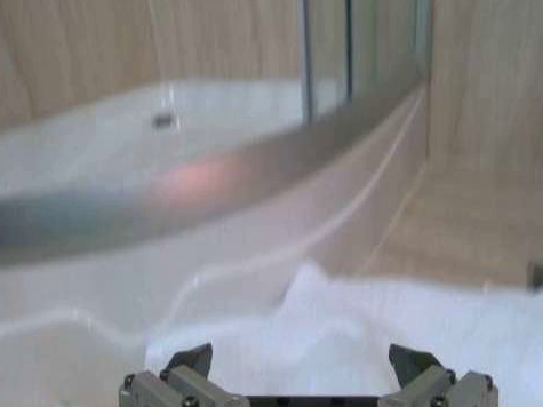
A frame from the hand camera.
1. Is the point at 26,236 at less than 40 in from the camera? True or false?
True
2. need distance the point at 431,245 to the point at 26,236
22.1 in
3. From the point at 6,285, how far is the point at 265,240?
11.5 in
